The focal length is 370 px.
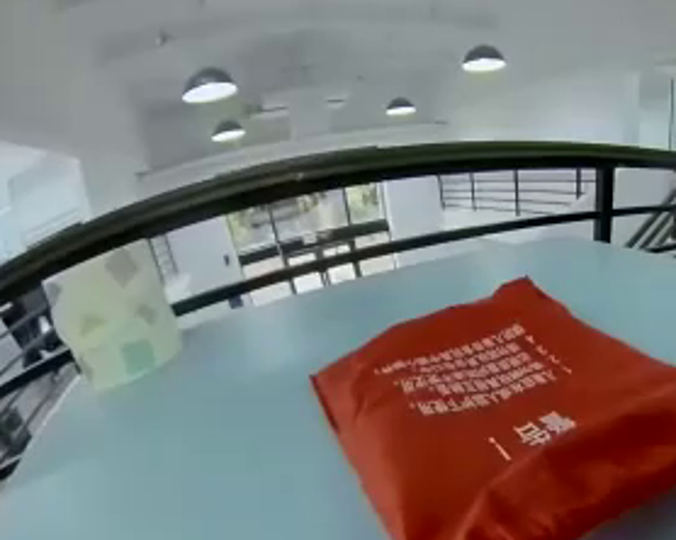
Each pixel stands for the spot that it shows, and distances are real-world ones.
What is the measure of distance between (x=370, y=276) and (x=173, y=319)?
0.376 m

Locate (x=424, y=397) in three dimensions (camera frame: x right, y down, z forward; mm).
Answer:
(61, 94, 262)

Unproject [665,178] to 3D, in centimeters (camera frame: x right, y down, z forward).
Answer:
(355.6, -138.6, 328.2)

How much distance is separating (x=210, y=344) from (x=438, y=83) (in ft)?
21.952

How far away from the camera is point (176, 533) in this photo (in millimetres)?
231

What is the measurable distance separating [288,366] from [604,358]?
0.353 m

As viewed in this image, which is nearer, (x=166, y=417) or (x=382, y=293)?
(x=166, y=417)

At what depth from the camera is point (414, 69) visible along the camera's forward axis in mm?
5974

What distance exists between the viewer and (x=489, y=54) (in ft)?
13.690

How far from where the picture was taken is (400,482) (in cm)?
18.4

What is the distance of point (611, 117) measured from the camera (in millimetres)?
3826

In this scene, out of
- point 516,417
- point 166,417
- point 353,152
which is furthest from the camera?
point 353,152

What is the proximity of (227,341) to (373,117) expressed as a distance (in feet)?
21.429

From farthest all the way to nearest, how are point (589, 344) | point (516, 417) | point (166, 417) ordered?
point (166, 417) → point (589, 344) → point (516, 417)

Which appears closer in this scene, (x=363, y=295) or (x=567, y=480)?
(x=567, y=480)

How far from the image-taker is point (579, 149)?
0.994 m

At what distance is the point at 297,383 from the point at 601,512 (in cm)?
33.4

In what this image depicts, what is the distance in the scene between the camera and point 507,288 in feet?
1.331

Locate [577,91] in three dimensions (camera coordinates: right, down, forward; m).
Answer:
(2.810, -2.582, 4.196)

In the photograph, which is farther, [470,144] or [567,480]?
[470,144]

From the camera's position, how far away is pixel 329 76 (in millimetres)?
5921

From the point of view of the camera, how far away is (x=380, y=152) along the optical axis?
89.8 cm

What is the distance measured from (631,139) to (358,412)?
5092 mm
